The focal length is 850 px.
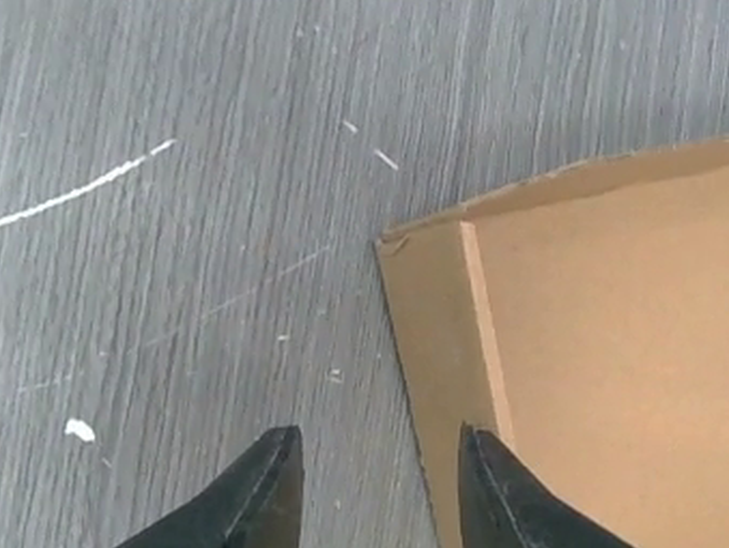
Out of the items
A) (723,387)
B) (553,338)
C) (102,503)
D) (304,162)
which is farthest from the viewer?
(723,387)

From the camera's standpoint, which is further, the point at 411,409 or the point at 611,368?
the point at 611,368

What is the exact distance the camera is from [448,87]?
31.6 centimetres

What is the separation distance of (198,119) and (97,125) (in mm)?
32

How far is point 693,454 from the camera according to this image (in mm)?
345

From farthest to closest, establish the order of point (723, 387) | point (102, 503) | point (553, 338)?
point (723, 387) → point (553, 338) → point (102, 503)

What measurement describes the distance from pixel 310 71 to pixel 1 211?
4.39 inches

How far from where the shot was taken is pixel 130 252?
0.272 m

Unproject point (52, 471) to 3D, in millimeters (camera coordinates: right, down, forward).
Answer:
(-97, 61, 259)

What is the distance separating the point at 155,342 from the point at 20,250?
1.95 inches

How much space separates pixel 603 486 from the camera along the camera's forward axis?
0.328 metres

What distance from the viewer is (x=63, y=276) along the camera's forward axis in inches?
10.43

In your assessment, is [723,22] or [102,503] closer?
[102,503]

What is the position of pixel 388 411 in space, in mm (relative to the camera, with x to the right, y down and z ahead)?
(9, 49, 299)

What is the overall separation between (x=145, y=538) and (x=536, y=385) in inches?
9.62

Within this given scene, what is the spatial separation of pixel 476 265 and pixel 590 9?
0.155 metres

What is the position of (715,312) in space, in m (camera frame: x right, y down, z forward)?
(0.148, 0.016, 0.353)

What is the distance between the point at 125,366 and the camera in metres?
0.269

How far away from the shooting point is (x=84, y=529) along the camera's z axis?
0.261 m

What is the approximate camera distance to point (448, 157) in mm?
314

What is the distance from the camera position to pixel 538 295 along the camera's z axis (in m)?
0.323

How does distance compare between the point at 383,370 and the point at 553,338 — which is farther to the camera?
the point at 553,338

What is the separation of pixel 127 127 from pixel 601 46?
187 millimetres
